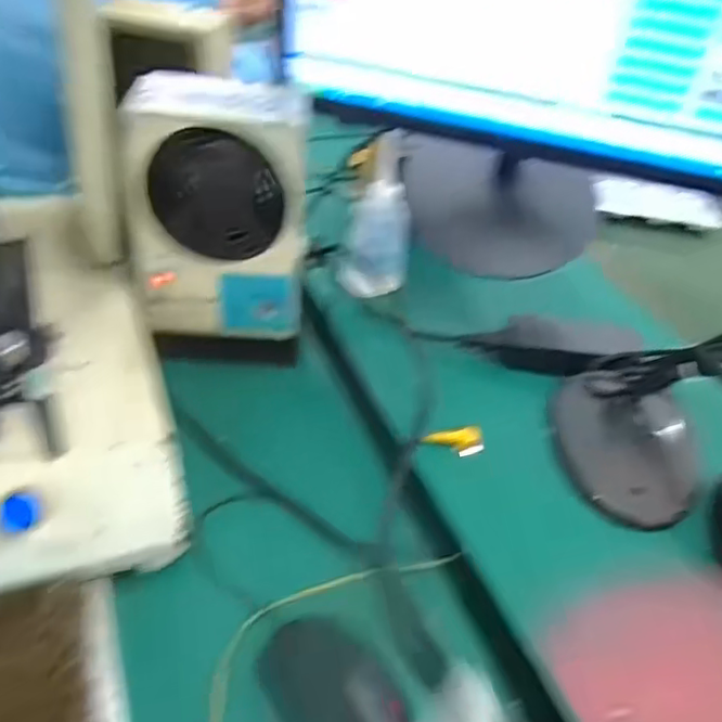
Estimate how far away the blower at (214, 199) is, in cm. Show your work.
Opposite edges: (210, 75), (206, 357)
True size ≈ 25.9 cm
Size in pixels = √((210 − 206)² + (357 − 75)²) = 282 px
Focal length ≈ 690 px
Depth = focal length × true size ÷ size in pixels = 690 × 25.9 ÷ 282 = 63.4 cm
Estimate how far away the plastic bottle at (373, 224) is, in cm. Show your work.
Opposite edges: (382, 133), (371, 298)
True size ≈ 16.5 cm
Size in pixels = √((382 − 371)² + (298 − 133)²) = 165 px
Depth = focal length × true size ÷ size in pixels = 690 × 16.5 ÷ 165 = 69.0 cm
